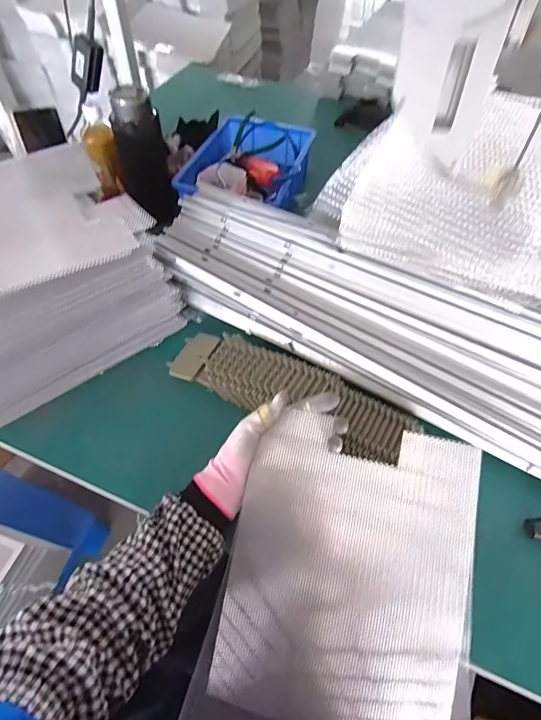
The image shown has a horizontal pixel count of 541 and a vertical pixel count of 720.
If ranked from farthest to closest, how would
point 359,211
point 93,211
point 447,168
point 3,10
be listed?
point 3,10 → point 93,211 → point 359,211 → point 447,168

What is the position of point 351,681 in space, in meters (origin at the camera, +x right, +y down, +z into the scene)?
(0.086, 0.342, 0.436)

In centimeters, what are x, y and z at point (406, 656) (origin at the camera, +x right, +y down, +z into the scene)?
(14.5, 31.6, 43.7)

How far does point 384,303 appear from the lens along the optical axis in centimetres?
62.7

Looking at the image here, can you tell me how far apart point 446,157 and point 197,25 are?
71.16 inches

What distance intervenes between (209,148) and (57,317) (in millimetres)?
547

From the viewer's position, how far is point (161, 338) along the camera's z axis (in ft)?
2.154

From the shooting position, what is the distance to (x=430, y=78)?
0.294m

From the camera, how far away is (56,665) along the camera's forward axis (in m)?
0.307

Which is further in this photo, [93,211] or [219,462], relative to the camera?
[93,211]

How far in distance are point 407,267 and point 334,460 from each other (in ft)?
0.876

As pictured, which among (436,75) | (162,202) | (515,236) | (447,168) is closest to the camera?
(436,75)

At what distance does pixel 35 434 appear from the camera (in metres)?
0.597

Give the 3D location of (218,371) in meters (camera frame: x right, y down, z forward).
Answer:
(-0.074, 0.016, 0.586)

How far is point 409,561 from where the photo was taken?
45.8cm

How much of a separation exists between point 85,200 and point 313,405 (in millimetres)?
420

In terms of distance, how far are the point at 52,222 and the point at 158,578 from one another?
2.188 ft

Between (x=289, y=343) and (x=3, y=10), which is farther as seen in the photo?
(x=3, y=10)

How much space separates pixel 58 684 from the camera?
30.9 cm

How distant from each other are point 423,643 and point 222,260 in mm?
546

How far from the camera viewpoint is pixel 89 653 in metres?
0.326

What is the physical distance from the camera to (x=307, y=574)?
46.3 centimetres

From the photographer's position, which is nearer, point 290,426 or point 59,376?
point 290,426
